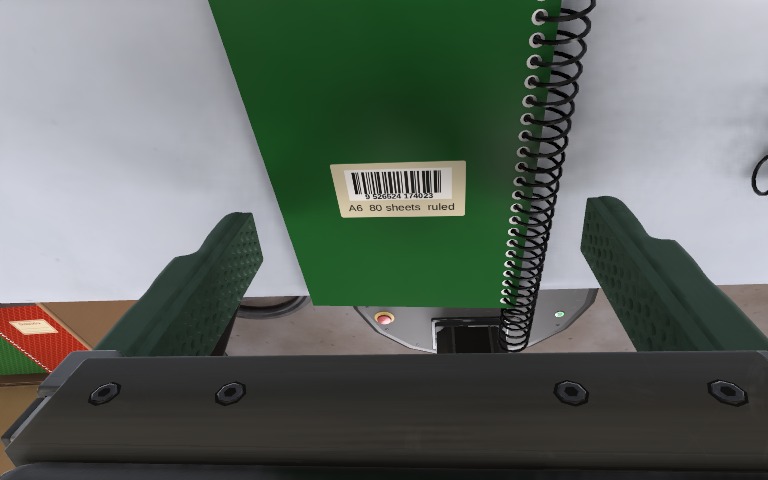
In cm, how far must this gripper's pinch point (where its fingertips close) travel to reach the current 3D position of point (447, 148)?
3.0

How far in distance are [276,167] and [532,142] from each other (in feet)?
0.300

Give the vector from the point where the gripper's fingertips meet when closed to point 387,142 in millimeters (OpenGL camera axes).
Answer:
(-9, 30, -1)

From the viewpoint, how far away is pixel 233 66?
0.149 meters

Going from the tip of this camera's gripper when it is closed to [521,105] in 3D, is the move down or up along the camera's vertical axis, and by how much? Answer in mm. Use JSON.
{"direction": "up", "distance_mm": 39}

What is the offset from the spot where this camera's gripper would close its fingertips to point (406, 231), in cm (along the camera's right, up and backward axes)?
(-0.1, 0.0, -3.0)

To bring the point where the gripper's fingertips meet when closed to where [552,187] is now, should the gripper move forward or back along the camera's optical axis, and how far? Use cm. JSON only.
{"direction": "forward", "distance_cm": 2.3}

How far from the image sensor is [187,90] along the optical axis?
164 mm

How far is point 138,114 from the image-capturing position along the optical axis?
0.563 feet

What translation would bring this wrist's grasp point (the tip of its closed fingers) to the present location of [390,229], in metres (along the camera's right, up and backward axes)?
(-0.008, 0.001, -0.031)

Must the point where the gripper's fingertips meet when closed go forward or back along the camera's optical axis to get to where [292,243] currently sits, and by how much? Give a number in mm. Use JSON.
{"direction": "forward", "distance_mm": 42}

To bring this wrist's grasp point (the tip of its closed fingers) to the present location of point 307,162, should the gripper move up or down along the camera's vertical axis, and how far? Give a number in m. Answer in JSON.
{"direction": "up", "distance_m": 0.025}

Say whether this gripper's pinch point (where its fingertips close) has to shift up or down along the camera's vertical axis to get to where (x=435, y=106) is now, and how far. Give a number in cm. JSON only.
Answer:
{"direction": "up", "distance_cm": 4.0}

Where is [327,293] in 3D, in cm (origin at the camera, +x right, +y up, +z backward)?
(-2.7, -2.6, -22.9)

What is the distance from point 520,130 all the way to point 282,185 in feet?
0.293

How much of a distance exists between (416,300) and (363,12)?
133 millimetres

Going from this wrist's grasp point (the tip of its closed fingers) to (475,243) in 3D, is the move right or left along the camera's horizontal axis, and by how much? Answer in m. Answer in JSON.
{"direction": "right", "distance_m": 0.027}

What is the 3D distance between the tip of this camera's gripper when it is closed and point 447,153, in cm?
2.9

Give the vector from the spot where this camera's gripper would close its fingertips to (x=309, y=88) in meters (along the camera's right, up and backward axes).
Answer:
(-0.035, 0.045, 0.011)

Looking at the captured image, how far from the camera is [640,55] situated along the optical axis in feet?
0.485
